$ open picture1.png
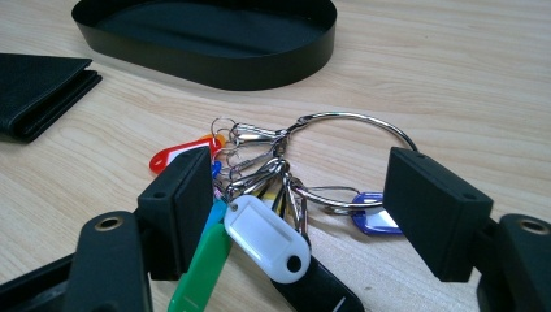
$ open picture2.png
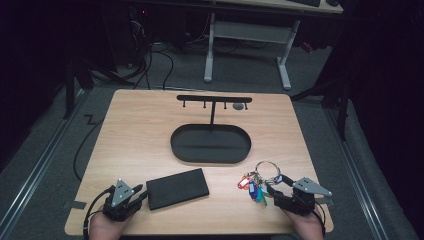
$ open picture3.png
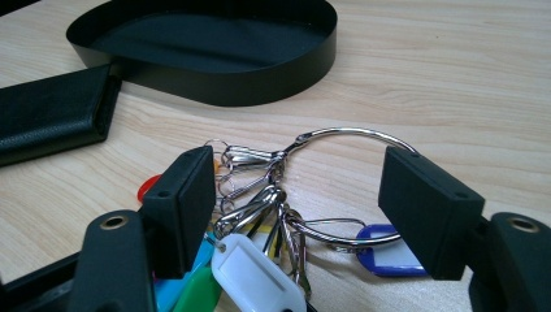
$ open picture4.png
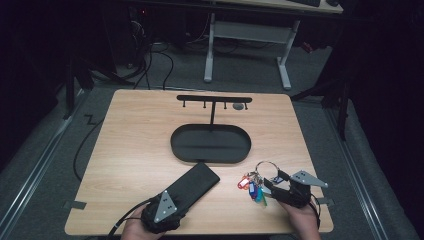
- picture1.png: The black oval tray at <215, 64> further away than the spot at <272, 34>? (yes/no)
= no
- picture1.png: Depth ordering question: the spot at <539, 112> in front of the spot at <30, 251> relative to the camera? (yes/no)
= no
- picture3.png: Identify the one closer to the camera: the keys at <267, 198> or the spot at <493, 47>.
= keys at <267, 198>
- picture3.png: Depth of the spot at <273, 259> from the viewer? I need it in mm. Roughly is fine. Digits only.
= 125
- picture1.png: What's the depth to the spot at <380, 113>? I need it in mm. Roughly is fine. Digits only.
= 204
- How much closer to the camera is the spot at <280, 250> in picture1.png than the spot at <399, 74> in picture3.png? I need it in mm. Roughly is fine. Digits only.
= 103
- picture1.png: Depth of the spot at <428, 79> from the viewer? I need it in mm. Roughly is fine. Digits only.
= 229
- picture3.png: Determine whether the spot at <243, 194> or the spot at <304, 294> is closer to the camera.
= spot at <304, 294>
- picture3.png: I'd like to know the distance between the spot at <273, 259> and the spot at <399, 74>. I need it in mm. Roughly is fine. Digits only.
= 177
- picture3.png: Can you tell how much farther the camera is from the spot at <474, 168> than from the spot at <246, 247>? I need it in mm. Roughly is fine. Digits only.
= 38
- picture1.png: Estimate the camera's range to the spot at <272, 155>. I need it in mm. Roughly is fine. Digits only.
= 171
